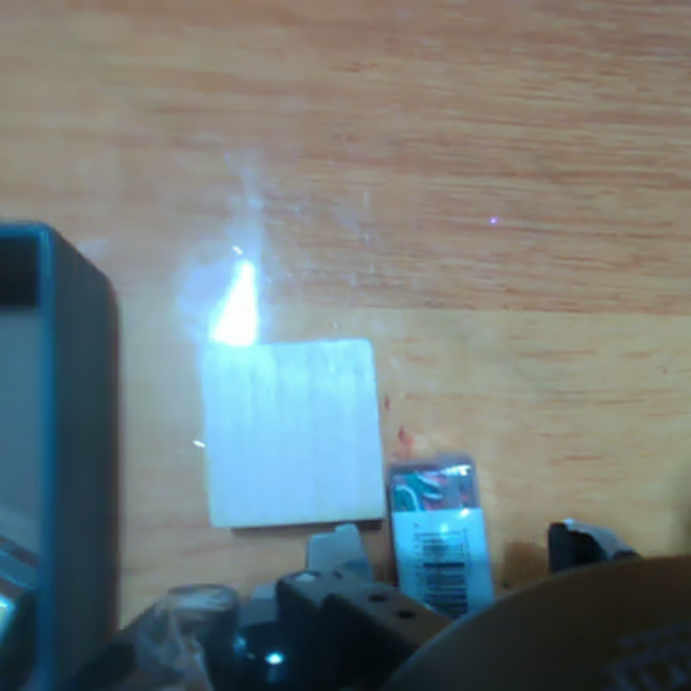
- If someone pokes the right side of the block located at x=288, y=392 from the camera's perspective, does it slide closer or farther with respect to the small barcode tag located at x=438, y=546?
= farther
- A point one quarter of the way from the small barcode tag located at x=438, y=546 toward the block located at x=288, y=392 lies on which side of the small barcode tag located at x=438, y=546, left or right?
= left
